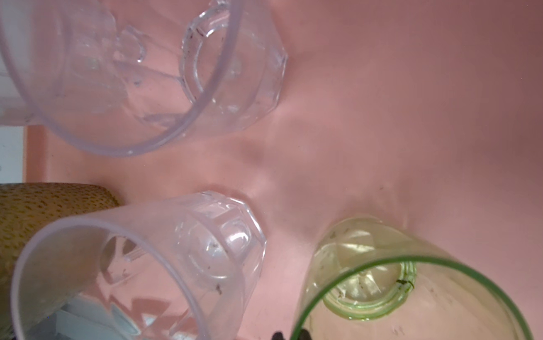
Query: Compared to point (457, 114), how much farther from the lens is point (197, 31)? Report lengths in millimetres. Roughly is fine.
Result: About 34 millimeters
Query: How far off is point (353, 1) from point (197, 31)? Report lengths in millimetres. Roughly is fine.
Result: About 89 millimeters
Query: From where the camera is, is point (530, 121) the more distant one compared to point (59, 213)? Answer yes or no.
Result: No
Query: please estimate depth for point (353, 1)
Report lengths in millimetres. Roughly is fine.
Result: About 146 millimeters
